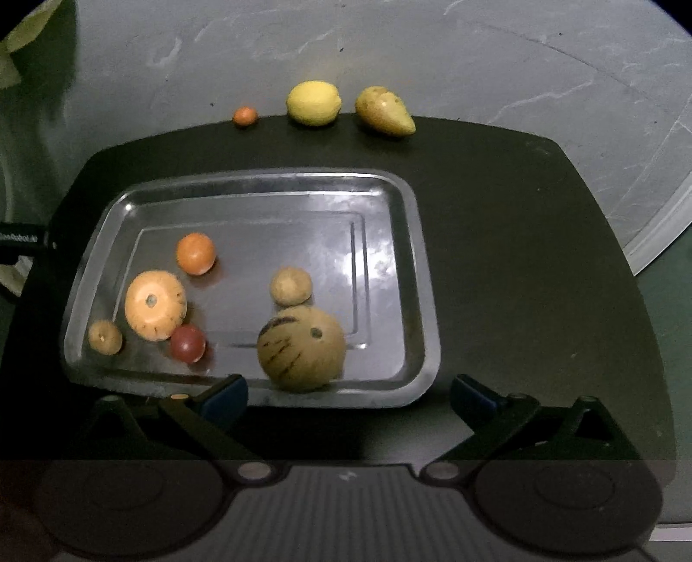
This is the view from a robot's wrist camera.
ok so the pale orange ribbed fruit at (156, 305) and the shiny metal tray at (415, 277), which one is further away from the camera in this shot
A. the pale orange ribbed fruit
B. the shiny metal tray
B. the shiny metal tray

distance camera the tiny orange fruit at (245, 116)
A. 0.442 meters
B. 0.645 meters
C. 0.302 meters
C. 0.302 meters

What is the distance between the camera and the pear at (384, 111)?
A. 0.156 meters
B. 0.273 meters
B. 0.273 meters

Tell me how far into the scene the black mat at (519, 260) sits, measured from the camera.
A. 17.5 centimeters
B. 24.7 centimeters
B. 24.7 centimeters

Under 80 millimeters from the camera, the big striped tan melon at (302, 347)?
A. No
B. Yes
A. No

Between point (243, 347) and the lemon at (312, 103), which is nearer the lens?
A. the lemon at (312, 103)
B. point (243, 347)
B. point (243, 347)

